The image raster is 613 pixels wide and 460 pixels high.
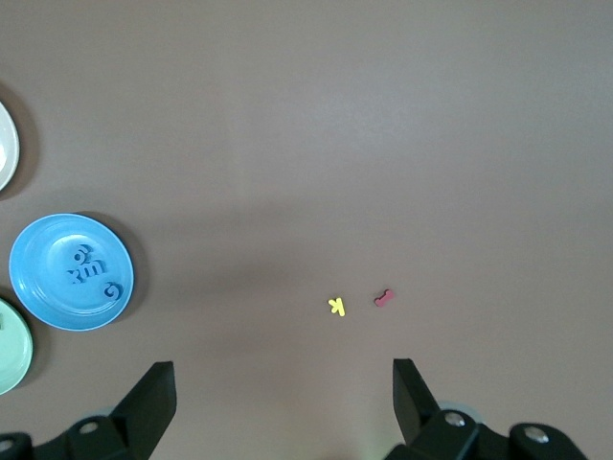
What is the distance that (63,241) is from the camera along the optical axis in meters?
0.602

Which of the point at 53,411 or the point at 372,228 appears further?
the point at 53,411

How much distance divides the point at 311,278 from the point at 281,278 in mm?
52

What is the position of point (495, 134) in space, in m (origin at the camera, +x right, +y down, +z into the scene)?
(0.298, -0.155, 0.587)

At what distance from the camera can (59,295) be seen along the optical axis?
619 millimetres

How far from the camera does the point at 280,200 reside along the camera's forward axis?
60.4 centimetres

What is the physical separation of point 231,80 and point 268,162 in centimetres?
13.7

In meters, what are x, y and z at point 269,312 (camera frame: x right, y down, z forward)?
(-0.068, 0.141, 0.642)

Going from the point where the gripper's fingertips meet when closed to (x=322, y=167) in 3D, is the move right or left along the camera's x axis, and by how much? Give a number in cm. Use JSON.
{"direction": "right", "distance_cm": 3.3}

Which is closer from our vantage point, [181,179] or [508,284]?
[181,179]

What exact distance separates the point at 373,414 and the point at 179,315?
1.300 feet

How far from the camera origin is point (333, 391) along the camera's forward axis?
0.673 meters

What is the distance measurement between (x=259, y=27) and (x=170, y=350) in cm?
55.3

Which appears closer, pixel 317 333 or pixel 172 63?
pixel 172 63

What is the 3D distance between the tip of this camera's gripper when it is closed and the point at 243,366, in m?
0.539

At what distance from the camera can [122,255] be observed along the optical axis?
0.602m

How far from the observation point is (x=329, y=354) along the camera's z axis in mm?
658

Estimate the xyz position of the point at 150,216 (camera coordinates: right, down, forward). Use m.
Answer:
(-0.259, -0.025, 0.607)

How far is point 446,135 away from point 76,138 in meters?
0.587

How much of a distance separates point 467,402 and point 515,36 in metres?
0.625

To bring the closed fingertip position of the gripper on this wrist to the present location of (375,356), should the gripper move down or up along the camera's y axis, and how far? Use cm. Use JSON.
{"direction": "down", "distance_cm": 16.2}

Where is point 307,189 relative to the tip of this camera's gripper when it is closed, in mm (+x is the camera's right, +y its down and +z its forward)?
(10, -128, 438)

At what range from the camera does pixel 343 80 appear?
1.869 ft

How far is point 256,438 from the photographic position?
0.690 meters

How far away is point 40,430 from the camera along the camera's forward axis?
68.0cm
